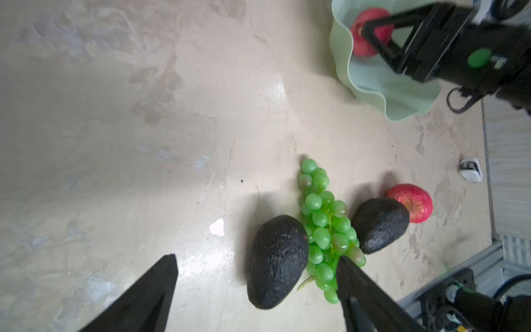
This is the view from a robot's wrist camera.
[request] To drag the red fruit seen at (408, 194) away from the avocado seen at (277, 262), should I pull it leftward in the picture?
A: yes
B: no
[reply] B: no
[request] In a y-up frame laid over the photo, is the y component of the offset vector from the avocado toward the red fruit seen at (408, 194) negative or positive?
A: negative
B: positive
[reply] B: positive
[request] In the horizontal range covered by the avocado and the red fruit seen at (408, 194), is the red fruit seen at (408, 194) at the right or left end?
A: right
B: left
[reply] A: right
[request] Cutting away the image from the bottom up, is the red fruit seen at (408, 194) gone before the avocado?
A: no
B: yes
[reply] A: no
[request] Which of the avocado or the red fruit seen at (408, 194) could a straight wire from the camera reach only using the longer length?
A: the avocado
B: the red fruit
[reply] B: the red fruit
